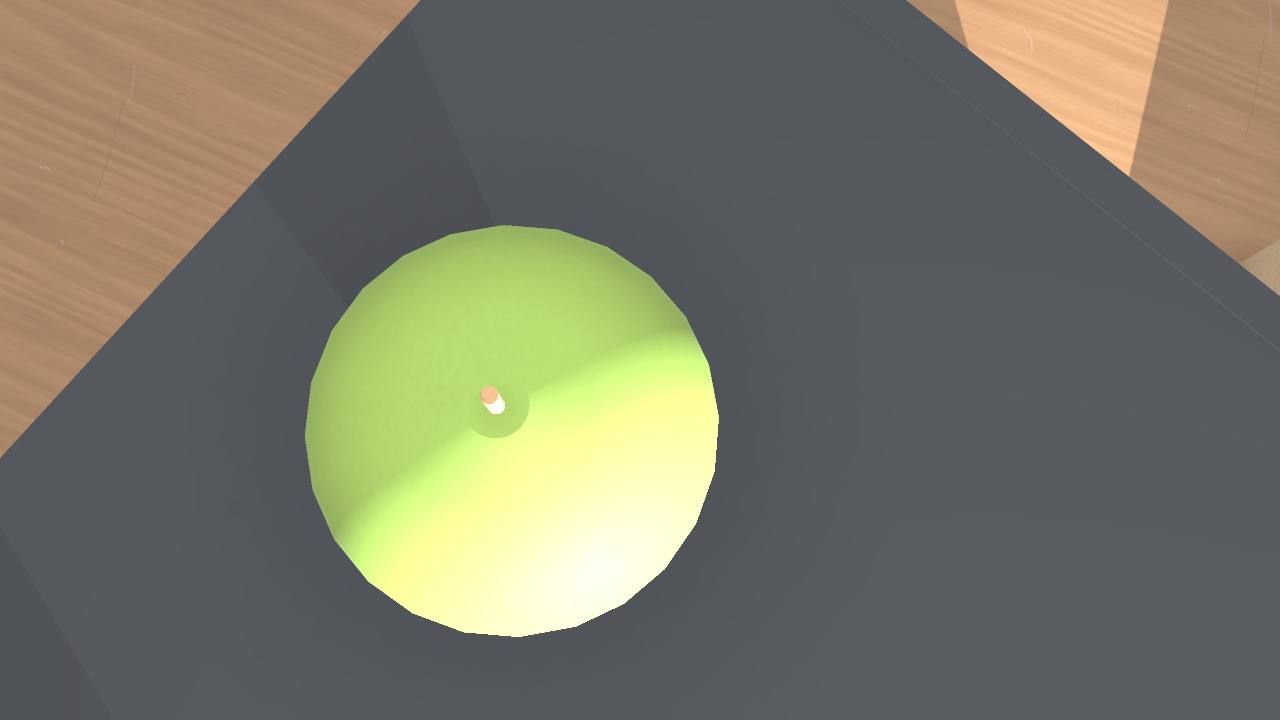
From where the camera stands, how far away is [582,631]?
0.903ft

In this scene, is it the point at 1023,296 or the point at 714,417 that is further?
the point at 1023,296

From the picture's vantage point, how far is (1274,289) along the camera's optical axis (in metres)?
0.675

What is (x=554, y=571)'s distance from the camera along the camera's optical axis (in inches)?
8.92

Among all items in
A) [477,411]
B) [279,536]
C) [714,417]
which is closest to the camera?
[477,411]

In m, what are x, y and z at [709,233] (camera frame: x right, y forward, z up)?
(0.013, 0.286, 0.023)

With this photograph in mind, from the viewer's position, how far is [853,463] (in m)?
0.280

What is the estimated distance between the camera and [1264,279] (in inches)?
27.20

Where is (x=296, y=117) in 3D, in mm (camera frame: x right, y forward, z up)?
(-162, 750, 115)

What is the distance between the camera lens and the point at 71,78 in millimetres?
753

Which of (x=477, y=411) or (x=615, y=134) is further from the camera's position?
(x=615, y=134)

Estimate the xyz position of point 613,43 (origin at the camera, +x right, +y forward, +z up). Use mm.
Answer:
(-5, 292, 58)

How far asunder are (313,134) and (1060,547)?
0.153 m

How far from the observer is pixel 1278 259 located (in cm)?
68.0

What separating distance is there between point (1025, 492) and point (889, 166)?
6.3cm

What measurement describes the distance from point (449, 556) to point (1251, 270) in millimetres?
576

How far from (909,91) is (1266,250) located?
467mm

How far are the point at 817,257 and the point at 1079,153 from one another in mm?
52

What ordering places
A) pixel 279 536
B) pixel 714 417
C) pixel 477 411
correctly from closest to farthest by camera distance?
pixel 477 411 < pixel 714 417 < pixel 279 536

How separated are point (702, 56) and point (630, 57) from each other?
0.013 m

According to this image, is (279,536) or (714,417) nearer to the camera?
(714,417)

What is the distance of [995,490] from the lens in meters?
0.279

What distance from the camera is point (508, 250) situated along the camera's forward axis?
0.234 m
